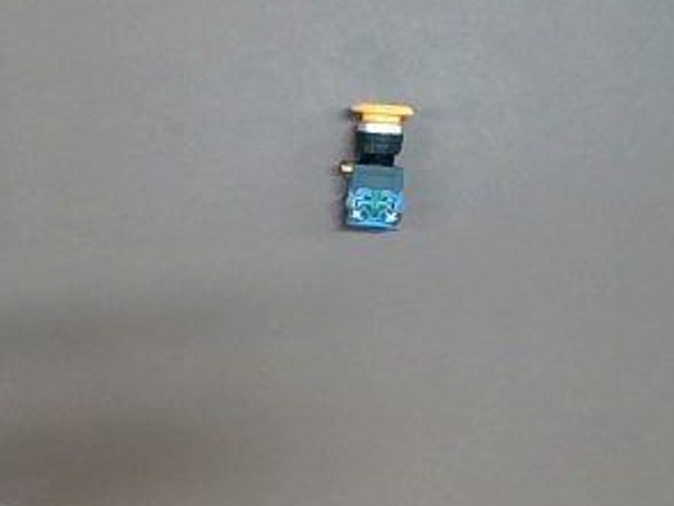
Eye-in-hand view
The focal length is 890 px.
**Question:** What is the depth value of the spot at (335, 436)? Reply in plain English.
**Answer:** Along the camera's viewing axis, the spot at (335, 436) is 59.5 cm out.

**Question:** Is distance camera to the spot at (273, 62) smaller than 93 cm?
**Answer:** yep

**Question:** Guess how far the spot at (592, 406) is from the lens. Reply in plain English.
**Answer:** The camera sees the spot at (592, 406) at a depth of 60.9 cm.

**Question:** In this image, is the spot at (659, 101) over 100 cm away from the camera?
**Answer:** nope

**Question:** Tell me the distance from the viewpoint to the spot at (606, 250). Reply in plain English.
**Answer:** From where the picture was taken, the spot at (606, 250) is about 59.9 cm away.

**Question:** What distance is the spot at (324, 140) from the camera at? Reply in plain English.
**Answer:** The distance between the lens and the spot at (324, 140) is 57.6 cm.

**Question:** If I'm looking through this camera, how far away is the spot at (659, 282)? Reply in plain English.
**Answer:** The distance from the camera to the spot at (659, 282) is 60.4 cm.

